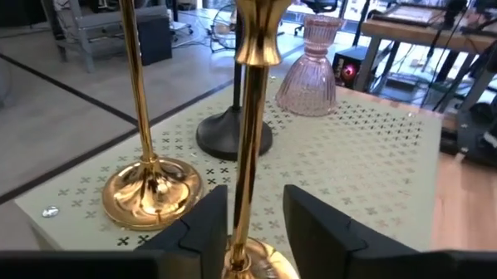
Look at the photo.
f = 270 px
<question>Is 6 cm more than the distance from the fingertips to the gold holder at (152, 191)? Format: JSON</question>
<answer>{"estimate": false}</answer>
